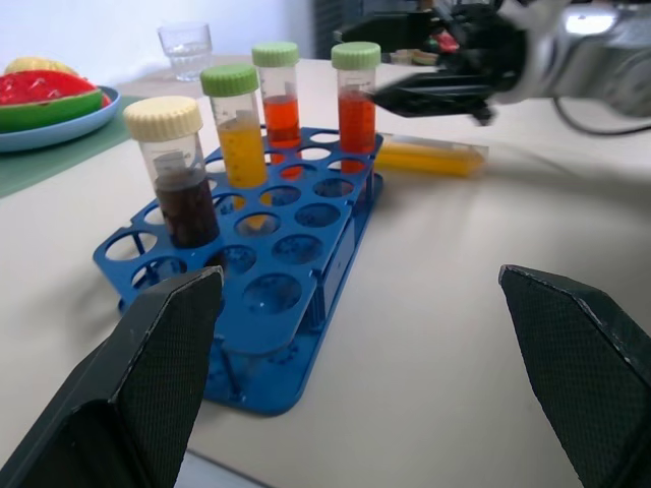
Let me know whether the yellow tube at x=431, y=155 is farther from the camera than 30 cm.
yes
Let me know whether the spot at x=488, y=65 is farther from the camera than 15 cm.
yes
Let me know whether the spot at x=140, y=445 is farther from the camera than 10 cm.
no
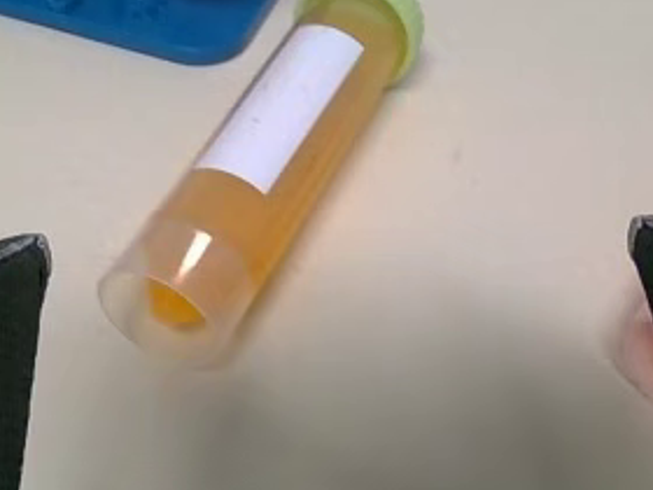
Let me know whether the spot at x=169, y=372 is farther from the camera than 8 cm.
yes
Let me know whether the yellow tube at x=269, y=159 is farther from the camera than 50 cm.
no
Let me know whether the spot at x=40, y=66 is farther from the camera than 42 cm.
no
